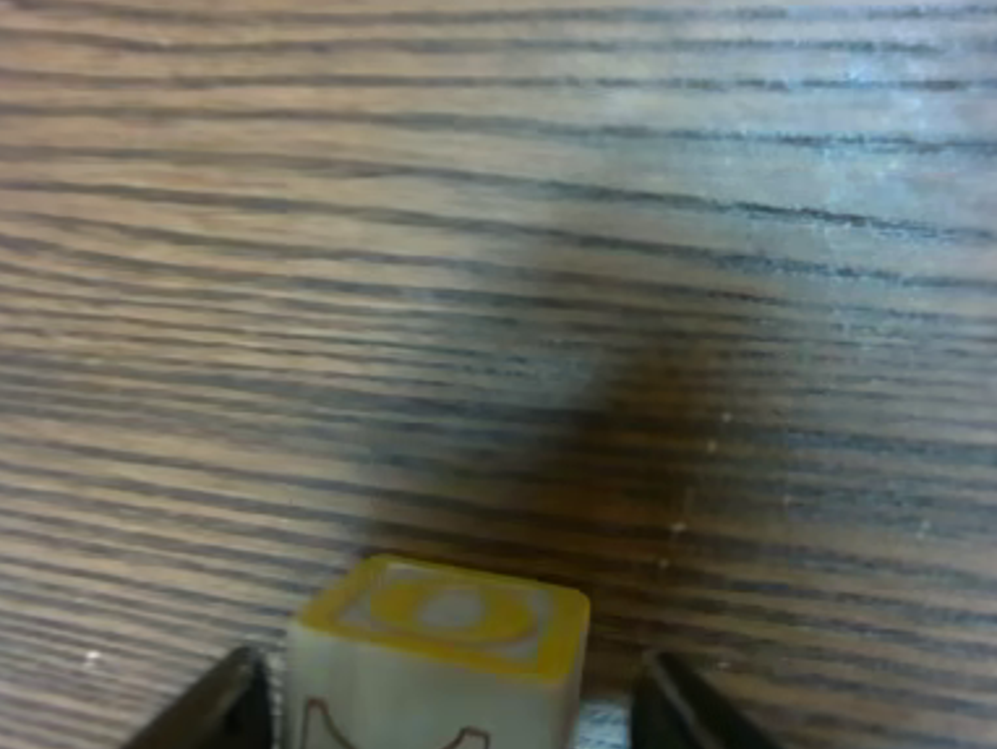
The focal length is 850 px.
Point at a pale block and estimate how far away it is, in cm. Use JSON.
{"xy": [434, 651], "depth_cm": 8.6}
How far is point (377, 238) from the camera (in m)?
0.11
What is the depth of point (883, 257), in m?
0.10
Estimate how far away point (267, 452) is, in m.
0.12
